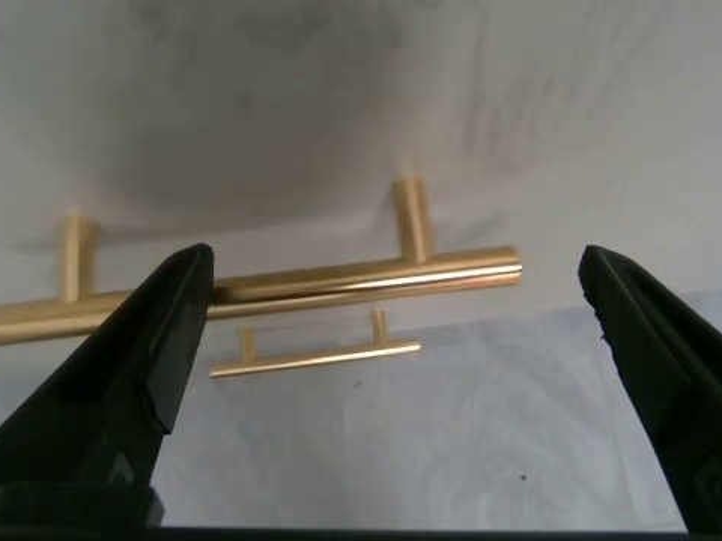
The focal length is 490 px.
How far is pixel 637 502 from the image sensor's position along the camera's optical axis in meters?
0.532

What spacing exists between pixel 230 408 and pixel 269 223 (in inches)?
16.37

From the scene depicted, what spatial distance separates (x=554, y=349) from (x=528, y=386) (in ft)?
0.174

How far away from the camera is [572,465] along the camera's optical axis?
53.3 cm

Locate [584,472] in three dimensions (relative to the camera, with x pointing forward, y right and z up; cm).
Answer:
(53.2, 24.2, -22.0)

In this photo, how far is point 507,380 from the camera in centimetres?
55.3

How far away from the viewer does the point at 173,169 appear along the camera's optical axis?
0.456ft

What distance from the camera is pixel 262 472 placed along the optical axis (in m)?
0.527

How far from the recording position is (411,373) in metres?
0.553

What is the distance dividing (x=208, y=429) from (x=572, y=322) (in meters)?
0.426

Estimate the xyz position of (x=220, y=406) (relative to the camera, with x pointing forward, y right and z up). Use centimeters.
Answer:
(54.3, -15.5, -15.0)

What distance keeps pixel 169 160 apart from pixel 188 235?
5.0cm

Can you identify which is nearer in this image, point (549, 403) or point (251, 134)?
point (251, 134)

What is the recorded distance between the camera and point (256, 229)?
0.183m

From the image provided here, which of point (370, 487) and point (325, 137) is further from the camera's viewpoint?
point (370, 487)

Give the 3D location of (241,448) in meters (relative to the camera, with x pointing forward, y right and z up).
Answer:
(0.533, -0.129, -0.193)

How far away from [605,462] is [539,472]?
0.246 feet

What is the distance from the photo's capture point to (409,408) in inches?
21.45

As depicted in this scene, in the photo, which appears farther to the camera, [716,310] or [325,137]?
[716,310]

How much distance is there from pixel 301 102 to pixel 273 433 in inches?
18.82

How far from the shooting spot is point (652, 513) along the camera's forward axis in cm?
53.2
